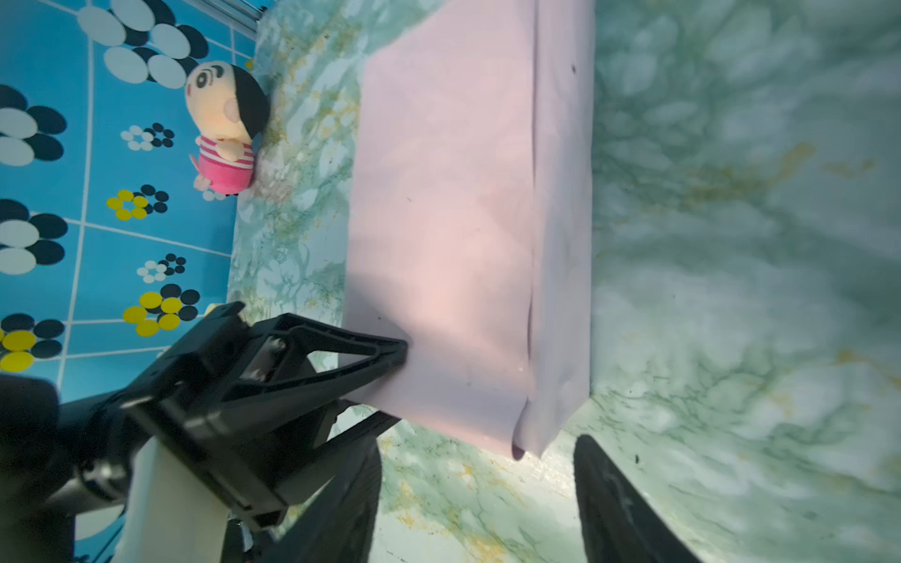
What's the spacing between the jaw tips and the point at 438,219 (centimetres)? A rough figure will do. Answer in a sentence.

I estimate 10 cm.

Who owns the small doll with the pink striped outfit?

I can't tell from the photo who owns the doll.

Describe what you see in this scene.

A pale pink folded sheet lies on a green marble-patterned surface, with black gripper parts at the left and bottom of the view. At the upper left, a small doll in a pink striped outfit rests by a blue surface decorated with black, white and yellow flower shapes.

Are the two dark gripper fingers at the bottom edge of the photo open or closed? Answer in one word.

Open

